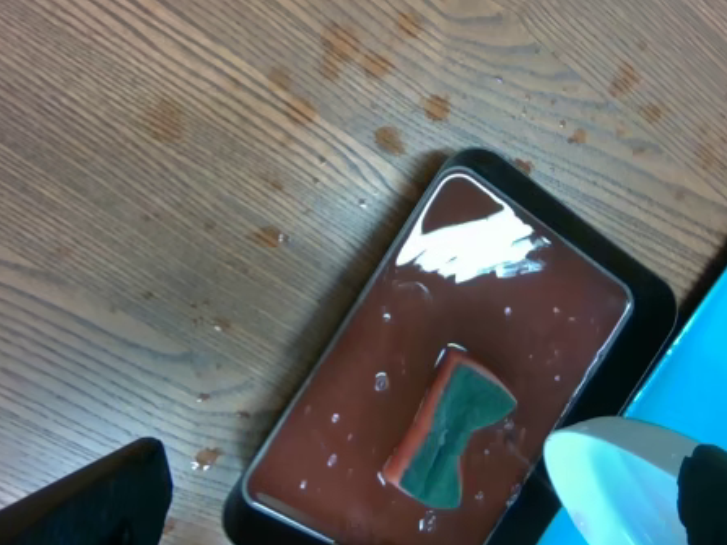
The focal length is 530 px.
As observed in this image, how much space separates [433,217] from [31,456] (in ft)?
0.90

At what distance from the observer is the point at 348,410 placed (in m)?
0.34

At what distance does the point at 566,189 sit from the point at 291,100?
0.19 metres

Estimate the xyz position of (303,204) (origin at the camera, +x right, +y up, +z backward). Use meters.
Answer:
(-0.035, 0.041, -0.330)

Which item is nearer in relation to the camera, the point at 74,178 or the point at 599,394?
the point at 74,178

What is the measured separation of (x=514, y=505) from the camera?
1.181ft

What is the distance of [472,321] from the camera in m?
0.34

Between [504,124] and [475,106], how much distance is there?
0.02 metres

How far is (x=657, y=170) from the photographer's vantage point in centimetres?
35.3

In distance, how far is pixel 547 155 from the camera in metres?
0.34

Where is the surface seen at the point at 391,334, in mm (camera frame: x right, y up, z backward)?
(19, -40, -340)

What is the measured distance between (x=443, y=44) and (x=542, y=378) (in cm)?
23.1

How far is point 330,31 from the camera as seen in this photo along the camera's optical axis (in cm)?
32.2

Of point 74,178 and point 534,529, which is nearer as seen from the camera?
point 74,178

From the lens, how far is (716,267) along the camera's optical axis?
36.7 cm

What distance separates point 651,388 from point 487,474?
137 mm

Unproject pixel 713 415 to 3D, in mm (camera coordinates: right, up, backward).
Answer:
(269, -111, -374)

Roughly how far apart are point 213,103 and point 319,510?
0.850 ft

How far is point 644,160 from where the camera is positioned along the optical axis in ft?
1.15

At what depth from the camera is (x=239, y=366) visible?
334 mm
